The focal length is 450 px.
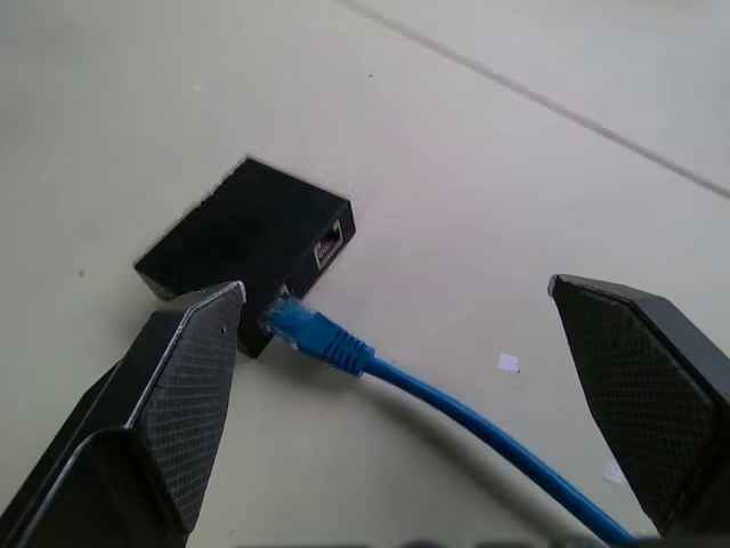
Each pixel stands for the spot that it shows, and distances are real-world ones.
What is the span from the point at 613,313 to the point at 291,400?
0.298 feet

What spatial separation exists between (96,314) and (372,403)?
10.1cm

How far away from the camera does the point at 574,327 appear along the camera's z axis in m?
0.09

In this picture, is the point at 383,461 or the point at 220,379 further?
the point at 383,461

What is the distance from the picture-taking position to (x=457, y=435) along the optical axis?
0.12 metres

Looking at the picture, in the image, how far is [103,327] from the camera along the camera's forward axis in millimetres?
153

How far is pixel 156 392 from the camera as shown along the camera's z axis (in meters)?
0.06

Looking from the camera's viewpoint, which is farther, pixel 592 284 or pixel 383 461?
pixel 383 461

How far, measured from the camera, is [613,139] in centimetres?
18.3

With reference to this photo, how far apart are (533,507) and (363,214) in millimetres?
109

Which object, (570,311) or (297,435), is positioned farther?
(297,435)

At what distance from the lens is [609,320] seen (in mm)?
78

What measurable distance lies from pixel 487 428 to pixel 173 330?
0.08 m

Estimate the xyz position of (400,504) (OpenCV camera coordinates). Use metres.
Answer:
(0.011, 0.060, 0.116)

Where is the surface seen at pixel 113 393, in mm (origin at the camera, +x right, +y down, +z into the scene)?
(-33, 16, 61)

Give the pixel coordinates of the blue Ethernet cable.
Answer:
(456, 417)

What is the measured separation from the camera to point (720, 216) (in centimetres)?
15.4

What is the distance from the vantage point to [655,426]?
0.217ft
